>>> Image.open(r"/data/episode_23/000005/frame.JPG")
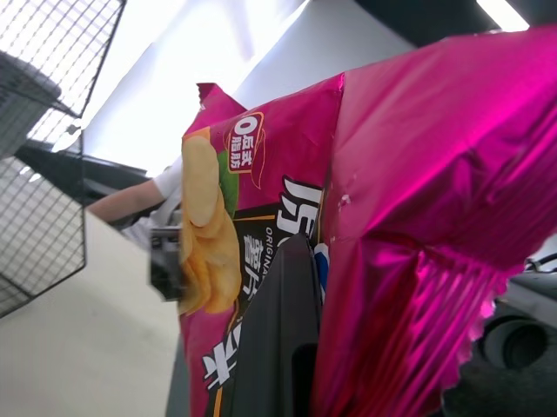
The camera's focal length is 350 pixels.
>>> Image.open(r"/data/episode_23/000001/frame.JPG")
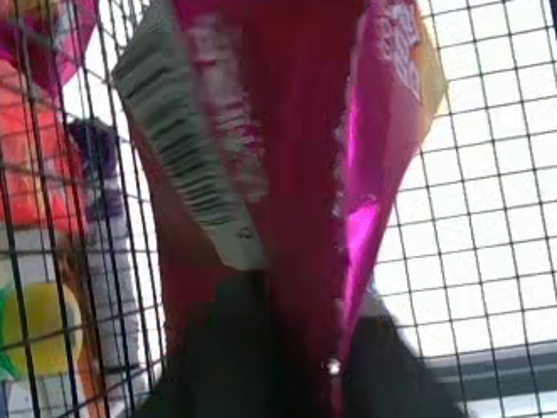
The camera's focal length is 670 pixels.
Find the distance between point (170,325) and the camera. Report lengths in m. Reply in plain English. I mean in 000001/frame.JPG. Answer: It's roughly 0.104 m from the lens.
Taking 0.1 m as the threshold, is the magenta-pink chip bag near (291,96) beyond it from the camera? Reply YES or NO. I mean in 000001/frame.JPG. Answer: NO
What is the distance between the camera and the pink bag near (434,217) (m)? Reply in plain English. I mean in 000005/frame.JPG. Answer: About 0.060 m from the camera.
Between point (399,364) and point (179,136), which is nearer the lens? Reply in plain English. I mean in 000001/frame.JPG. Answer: Point (399,364) is closer.
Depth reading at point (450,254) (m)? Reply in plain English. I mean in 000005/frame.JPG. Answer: Approximately 0.064 m.
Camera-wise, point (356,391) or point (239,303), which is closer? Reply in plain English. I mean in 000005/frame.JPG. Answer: It's point (356,391).
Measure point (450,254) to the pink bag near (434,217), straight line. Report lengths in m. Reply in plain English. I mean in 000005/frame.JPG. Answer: Somewhere around 0.009 m.
